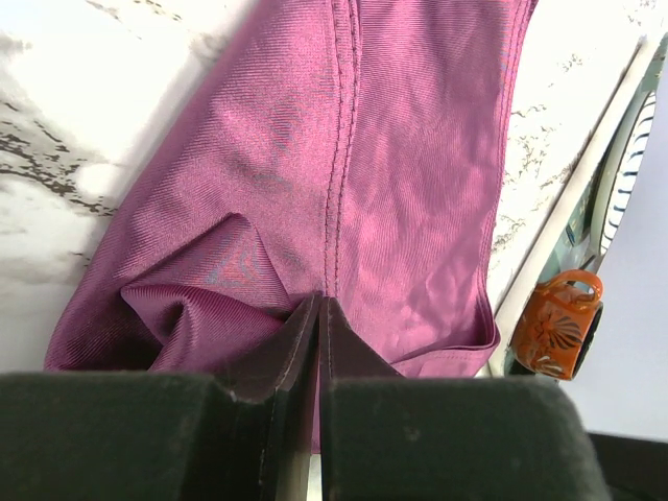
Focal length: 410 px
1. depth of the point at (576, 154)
389 mm
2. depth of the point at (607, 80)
393 mm
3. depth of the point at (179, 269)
102 mm
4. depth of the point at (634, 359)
665 mm
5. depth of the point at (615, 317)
677 mm
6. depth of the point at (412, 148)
171 mm
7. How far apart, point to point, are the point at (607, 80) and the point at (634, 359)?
491 mm
